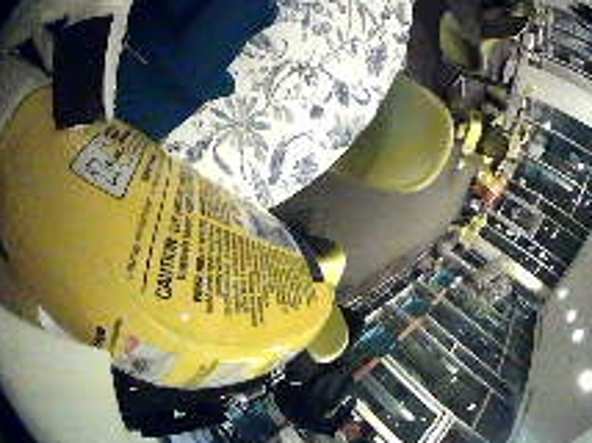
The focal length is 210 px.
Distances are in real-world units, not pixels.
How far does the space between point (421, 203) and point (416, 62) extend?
181.7 cm

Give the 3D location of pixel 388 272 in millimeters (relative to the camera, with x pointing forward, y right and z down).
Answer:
(3173, 1499, 868)

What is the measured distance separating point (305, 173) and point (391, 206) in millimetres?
1987

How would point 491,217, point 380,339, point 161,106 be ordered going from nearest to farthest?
1. point 161,106
2. point 380,339
3. point 491,217

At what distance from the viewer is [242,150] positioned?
36.2 centimetres

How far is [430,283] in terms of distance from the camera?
3528 millimetres

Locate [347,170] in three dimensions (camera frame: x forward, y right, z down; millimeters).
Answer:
(848, 213, -218)

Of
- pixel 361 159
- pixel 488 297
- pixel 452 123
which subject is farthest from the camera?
pixel 488 297

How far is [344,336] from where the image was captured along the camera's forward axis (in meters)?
1.09

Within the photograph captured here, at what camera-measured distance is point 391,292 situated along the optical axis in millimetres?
3401

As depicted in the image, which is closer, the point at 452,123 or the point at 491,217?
the point at 452,123

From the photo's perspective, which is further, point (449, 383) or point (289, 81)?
point (449, 383)

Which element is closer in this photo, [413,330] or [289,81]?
[289,81]

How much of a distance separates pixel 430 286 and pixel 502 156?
8.956ft

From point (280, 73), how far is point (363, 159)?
1.853 ft

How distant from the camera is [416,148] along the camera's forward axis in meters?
0.65

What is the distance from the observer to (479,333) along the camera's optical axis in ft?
9.22

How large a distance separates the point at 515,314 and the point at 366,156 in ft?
15.97

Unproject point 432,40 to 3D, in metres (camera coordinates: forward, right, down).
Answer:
(1.217, 1.183, -1.687)

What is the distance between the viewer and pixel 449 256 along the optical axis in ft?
12.69

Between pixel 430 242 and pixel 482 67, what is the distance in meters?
3.26

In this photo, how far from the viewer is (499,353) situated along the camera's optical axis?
237.3cm

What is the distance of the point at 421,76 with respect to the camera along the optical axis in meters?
1.42
